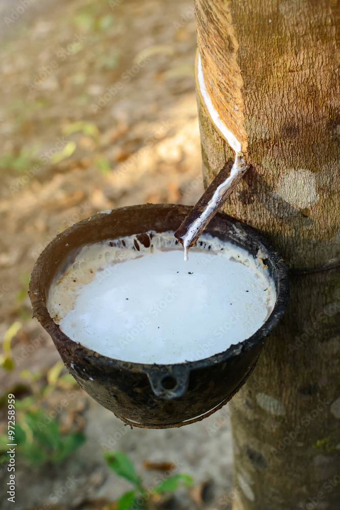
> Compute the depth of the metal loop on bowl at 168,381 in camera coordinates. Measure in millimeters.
approx. 385 mm
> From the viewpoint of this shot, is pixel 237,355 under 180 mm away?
nope
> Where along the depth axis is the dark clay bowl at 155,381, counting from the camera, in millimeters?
approx. 382 mm
